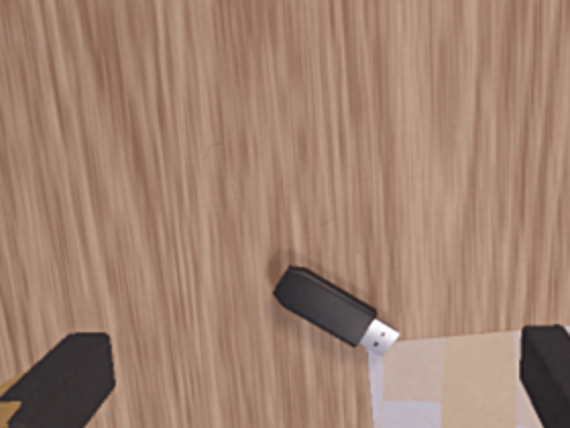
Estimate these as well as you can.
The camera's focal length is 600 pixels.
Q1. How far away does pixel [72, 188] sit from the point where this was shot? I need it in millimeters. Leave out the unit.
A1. 244

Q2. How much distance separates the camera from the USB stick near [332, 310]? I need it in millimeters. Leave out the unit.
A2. 238

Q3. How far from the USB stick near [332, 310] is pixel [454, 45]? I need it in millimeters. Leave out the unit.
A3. 112

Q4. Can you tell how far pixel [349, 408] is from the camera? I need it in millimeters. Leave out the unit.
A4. 256

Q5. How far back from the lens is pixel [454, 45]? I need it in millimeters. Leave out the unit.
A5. 218

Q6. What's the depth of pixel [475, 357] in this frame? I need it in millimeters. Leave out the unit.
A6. 246

